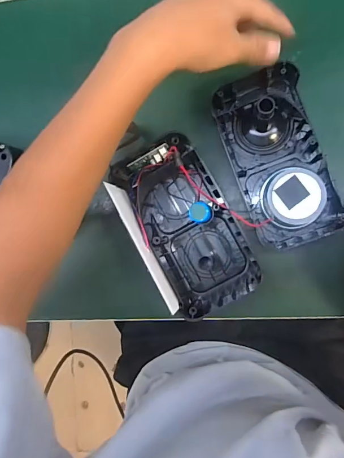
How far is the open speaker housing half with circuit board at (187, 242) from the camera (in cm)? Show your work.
Opposite edges: (141, 150), (223, 306)
Actual size ≈ 18.1 cm
Size in the image = √((223 - 141)² + (306 - 150)²) = 176 px
Focal length ≈ 370 px
Distance from the camera = focal length × actual size / size in the image = 370 × 18.1 / 176 = 38.1 cm
